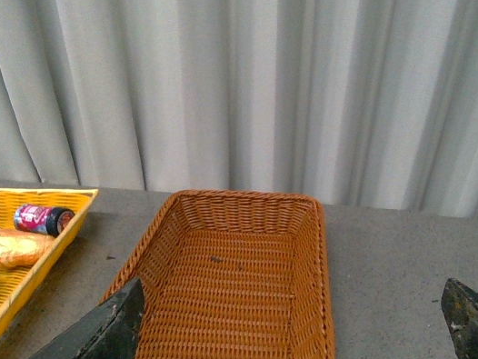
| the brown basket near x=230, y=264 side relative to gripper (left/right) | left |
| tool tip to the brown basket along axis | 0.334 m |
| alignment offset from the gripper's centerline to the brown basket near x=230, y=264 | 0.046 m left, 0.265 m down |
